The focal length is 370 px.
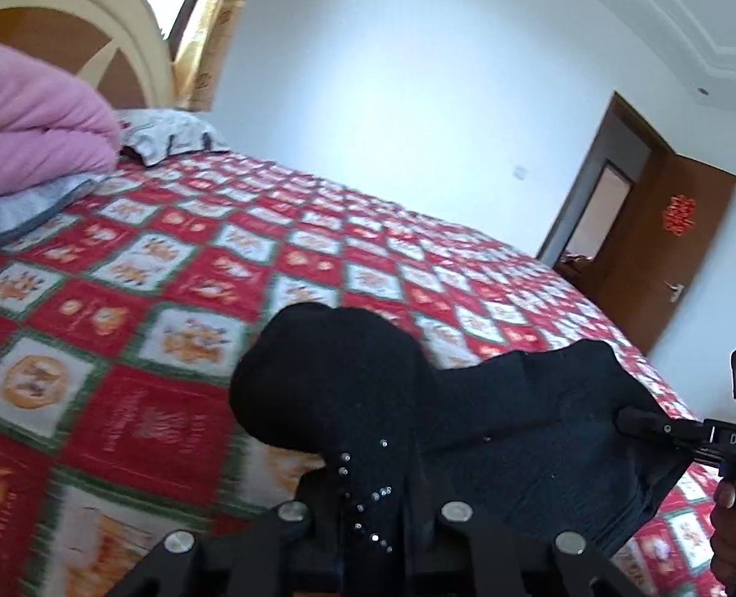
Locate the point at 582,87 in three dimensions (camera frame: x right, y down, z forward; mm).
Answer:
(1518, -1599, 2058)

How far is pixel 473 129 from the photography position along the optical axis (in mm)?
2179

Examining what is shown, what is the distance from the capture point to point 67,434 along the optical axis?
154 mm

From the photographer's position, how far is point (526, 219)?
2.487 metres

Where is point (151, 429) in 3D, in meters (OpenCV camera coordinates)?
(-0.132, 0.076, 0.188)

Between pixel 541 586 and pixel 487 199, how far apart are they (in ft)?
8.458

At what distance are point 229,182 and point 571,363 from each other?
804mm

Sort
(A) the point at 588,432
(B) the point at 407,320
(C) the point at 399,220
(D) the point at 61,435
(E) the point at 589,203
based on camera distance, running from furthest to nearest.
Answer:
(E) the point at 589,203 → (C) the point at 399,220 → (B) the point at 407,320 → (A) the point at 588,432 → (D) the point at 61,435

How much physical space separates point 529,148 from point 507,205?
0.451 meters

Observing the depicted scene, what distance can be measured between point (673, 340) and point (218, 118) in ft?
11.107

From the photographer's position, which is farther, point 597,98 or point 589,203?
point 589,203

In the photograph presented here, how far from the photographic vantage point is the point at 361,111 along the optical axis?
2.066m

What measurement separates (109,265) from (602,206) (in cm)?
509.3

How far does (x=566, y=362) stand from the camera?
0.264m

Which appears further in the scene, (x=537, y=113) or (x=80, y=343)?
(x=537, y=113)

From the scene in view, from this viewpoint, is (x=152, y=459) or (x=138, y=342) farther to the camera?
(x=138, y=342)

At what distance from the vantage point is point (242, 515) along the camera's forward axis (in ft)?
0.542

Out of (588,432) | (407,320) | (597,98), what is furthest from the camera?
(597,98)

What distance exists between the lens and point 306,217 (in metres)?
0.749

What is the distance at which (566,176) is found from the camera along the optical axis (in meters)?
2.358

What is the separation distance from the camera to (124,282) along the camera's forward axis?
1.014ft

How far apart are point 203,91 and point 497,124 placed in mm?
1775

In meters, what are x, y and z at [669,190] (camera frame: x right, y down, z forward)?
(2.432, -0.987, 2.209)
